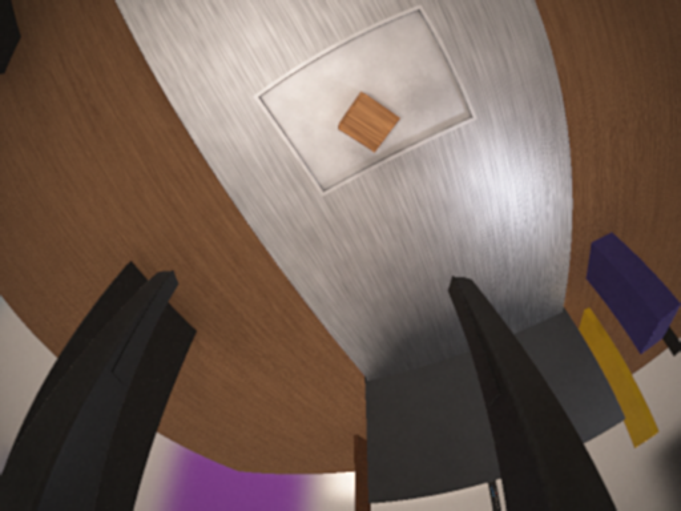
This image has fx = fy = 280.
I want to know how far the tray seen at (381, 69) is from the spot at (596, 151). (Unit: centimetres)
Around 126.4 cm.

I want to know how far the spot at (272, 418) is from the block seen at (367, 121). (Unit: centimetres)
Around 264.9 cm.

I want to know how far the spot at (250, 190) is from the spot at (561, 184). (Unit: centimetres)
Around 48.8 cm.

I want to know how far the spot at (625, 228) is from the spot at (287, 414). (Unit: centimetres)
Around 286.0 cm.

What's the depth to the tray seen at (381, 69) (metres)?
Looks like 0.282 m.

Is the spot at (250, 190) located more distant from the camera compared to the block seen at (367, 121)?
yes

